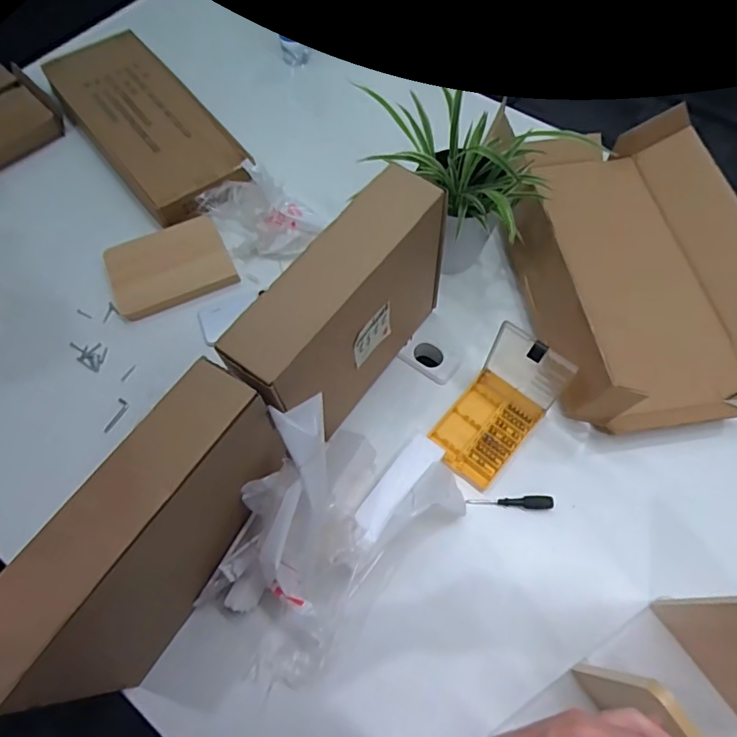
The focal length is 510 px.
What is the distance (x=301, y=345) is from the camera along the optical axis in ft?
1.71

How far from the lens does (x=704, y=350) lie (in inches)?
31.55

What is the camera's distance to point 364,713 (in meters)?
0.62

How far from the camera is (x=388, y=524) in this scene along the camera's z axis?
2.119 ft

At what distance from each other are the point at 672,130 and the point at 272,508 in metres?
0.96

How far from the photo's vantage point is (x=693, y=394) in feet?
2.52

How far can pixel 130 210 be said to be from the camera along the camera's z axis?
1170 mm

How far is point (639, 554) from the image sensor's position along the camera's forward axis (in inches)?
26.63

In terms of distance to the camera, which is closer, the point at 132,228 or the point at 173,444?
the point at 173,444

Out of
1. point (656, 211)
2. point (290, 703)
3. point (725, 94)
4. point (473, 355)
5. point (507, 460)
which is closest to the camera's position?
point (290, 703)

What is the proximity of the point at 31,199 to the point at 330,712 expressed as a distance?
976 mm

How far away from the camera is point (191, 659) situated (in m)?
0.65

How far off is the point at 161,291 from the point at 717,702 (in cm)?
97.9

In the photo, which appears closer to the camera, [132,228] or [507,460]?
[507,460]

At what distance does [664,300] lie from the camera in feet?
2.73

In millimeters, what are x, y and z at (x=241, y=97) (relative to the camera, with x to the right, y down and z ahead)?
(-251, -535, 1003)

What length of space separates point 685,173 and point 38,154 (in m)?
1.17

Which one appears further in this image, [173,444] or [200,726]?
[200,726]

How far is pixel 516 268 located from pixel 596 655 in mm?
571

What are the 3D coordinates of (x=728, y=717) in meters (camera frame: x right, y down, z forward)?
(0.415, 0.402, 0.586)

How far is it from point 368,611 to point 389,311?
1.274 ft

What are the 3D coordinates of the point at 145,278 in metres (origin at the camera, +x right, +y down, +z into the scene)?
(-0.383, -0.155, 0.873)

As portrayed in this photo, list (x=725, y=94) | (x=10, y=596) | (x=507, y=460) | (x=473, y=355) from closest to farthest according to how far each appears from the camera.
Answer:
1. (x=10, y=596)
2. (x=507, y=460)
3. (x=473, y=355)
4. (x=725, y=94)
